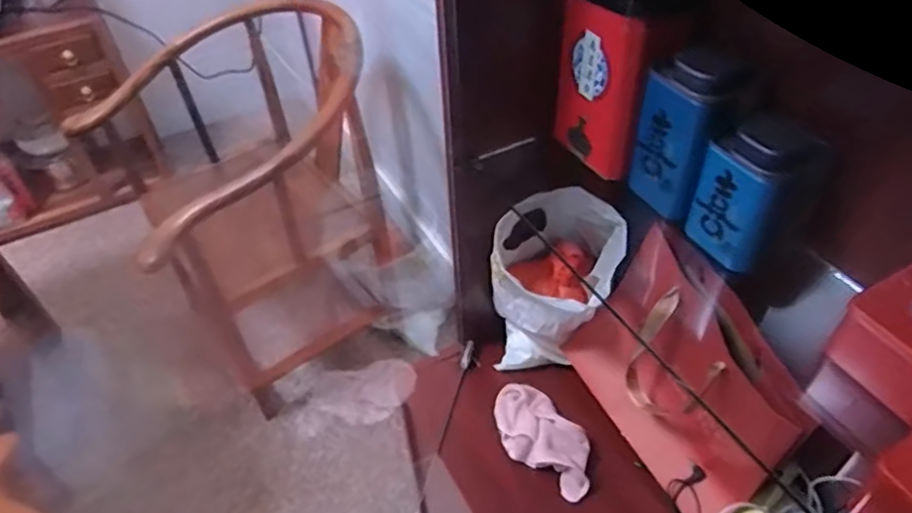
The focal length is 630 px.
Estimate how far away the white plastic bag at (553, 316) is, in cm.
83.5
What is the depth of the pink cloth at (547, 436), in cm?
81.8
